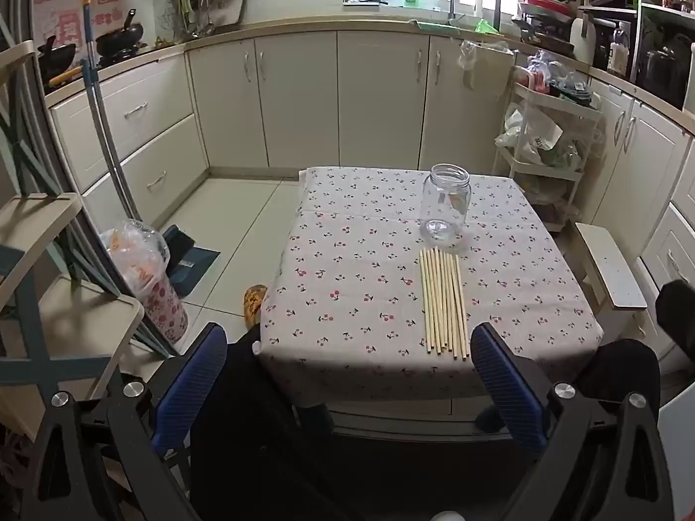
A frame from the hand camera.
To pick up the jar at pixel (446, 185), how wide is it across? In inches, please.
~3.2 in
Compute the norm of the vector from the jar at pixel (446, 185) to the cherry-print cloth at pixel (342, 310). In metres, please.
~0.252 m
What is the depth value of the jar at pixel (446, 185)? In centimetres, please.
~46.2 cm
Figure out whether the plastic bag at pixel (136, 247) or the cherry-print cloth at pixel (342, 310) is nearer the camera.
The cherry-print cloth
